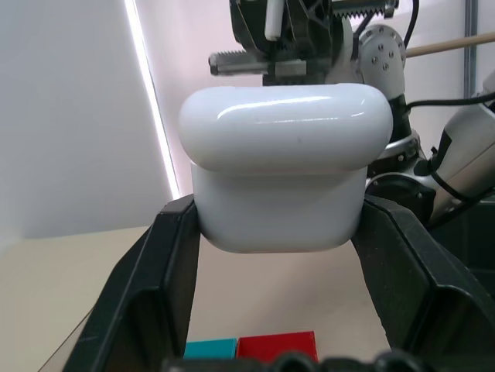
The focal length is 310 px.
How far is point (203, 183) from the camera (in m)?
0.085
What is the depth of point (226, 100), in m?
0.071
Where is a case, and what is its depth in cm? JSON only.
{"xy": [283, 164], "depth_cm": 7.3}
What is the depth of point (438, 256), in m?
0.063
